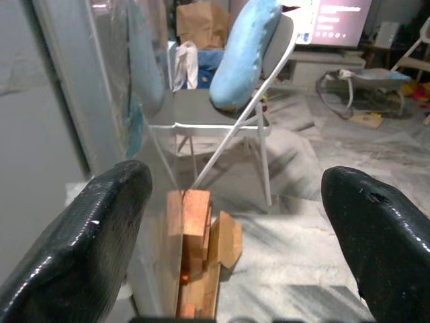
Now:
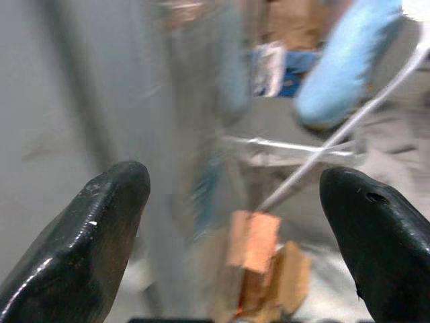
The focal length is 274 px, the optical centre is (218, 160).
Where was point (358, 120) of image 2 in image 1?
[257, 97]
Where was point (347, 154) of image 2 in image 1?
[255, 128]
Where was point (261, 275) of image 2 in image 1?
[201, 241]
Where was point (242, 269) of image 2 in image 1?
[183, 238]
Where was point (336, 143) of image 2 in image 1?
[243, 119]
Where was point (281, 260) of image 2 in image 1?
[218, 227]
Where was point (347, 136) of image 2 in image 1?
[252, 112]
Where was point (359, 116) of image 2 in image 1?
[257, 94]
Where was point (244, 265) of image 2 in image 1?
[183, 234]
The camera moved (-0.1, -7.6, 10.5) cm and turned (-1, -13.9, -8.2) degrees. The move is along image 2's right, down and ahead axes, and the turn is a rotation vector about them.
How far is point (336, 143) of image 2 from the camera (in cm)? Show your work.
Match in image 1: (243, 119)
Lens distortion: small
Without the rotation = (243, 119) rotated by (1, 13.9, 8.2) degrees = (319, 121)
Disparity in y = 121 - 143 = -22 px
Pixels from centre = 121 - 160 = -39 px
Depth = (focal length × move down - pixels from centre × move ahead) / disparity = (274 × (-7.6) - (-39) × 10.5) / (-22) = (-2082.4 - (-409.5)) / (-22) = -1672.9 / (-22) = 76.0 cm
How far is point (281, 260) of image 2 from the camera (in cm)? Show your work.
Match in image 1: (218, 227)
Lens distortion: small
Without the rotation = (218, 227) rotated by (1, 13.9, 8.2) degrees = (276, 228)
Disparity in y = 228 - 260 = -32 px
Pixels from centre = 228 - 160 = 68 px
Depth = (focal length × move down - pixels from centre × move ahead) / disparity = (274 × (-7.6) - 68 × 10.5) / (-32) = (-2082.4 - 714) / (-32) = -2796.4 / (-32) = 87.4 cm
